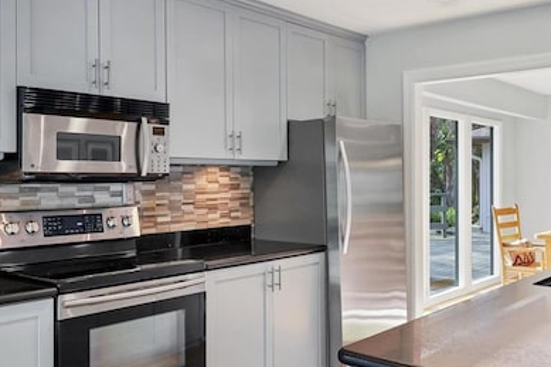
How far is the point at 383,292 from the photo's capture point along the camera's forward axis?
3945mm

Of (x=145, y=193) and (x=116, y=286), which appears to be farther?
(x=145, y=193)

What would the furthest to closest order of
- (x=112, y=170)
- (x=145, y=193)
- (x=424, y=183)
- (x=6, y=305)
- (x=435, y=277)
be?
(x=435, y=277)
(x=424, y=183)
(x=145, y=193)
(x=112, y=170)
(x=6, y=305)

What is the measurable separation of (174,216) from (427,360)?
2.50 meters

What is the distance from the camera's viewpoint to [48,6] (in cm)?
271

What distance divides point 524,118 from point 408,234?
12.7 feet

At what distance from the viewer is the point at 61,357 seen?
2452 mm

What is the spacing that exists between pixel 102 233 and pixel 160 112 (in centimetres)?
67

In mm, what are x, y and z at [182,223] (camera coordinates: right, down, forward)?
(-546, 232, 3630)

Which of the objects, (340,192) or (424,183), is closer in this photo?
(340,192)

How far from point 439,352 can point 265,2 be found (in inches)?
107

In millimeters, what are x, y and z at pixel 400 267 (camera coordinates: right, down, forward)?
(849, 567, 4075)

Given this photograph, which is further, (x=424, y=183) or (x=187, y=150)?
(x=424, y=183)

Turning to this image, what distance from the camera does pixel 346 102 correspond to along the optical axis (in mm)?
4335

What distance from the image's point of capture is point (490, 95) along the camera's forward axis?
623cm

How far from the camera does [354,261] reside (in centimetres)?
373

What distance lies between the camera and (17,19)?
2.61 meters

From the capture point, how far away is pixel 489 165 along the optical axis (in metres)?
7.03

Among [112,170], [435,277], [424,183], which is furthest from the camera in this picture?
[435,277]

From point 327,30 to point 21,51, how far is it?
2.13 m

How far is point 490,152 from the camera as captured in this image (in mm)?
7062

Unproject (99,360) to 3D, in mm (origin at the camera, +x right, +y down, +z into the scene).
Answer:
(-719, 729, 2580)

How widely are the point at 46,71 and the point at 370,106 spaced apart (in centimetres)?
244
